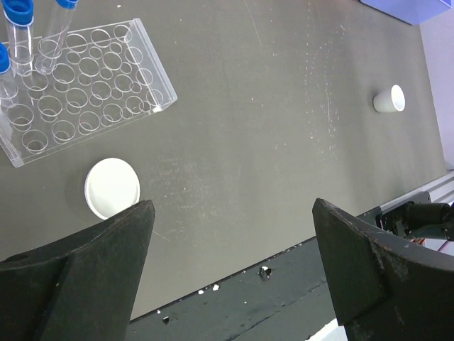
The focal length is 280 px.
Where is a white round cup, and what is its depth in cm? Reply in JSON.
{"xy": [112, 186], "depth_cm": 22.9}
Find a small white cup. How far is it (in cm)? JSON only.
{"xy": [390, 101], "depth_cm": 46.8}
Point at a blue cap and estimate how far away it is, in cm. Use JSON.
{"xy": [16, 14], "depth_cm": 14.5}
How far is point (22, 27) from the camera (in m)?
0.158
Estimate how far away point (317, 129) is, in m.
0.403
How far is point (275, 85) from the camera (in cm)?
36.4
